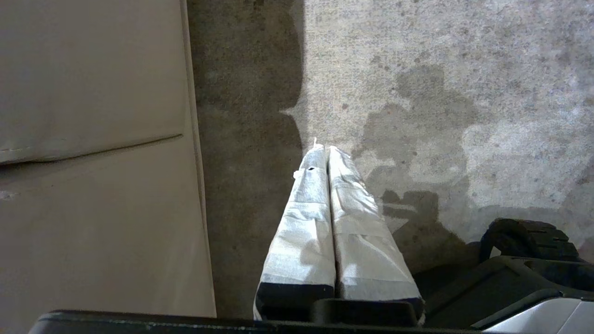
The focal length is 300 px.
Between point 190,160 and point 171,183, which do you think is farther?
point 190,160

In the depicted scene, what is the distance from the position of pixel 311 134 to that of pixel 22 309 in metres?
0.41

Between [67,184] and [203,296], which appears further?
[203,296]

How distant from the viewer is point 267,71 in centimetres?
47.8

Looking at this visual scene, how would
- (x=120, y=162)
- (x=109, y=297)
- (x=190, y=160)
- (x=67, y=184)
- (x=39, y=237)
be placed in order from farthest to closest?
(x=190, y=160) → (x=120, y=162) → (x=109, y=297) → (x=67, y=184) → (x=39, y=237)

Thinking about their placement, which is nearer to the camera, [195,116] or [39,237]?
[39,237]

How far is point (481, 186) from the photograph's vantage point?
49.9 cm

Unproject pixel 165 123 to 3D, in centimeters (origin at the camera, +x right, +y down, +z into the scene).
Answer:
(-12.0, -4.5, 27.6)

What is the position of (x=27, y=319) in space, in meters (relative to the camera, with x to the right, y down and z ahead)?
(-0.118, 0.065, 0.132)

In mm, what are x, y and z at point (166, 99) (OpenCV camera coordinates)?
(-119, -67, 275)

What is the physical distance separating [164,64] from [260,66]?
0.753ft

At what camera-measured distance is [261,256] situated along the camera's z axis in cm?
54.3

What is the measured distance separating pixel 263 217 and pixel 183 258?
241mm

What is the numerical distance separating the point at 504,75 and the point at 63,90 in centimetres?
54.9

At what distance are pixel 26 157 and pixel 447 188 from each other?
20.69 inches

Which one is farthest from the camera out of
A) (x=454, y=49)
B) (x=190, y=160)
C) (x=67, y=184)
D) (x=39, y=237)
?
(x=454, y=49)

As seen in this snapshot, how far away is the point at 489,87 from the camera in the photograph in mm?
466

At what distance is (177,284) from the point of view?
0.913 ft

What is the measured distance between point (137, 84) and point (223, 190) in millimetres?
313

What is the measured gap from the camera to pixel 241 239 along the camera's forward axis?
0.54 metres

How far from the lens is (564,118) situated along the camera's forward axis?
469mm

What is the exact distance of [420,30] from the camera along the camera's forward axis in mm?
455

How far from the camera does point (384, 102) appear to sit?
1.574ft
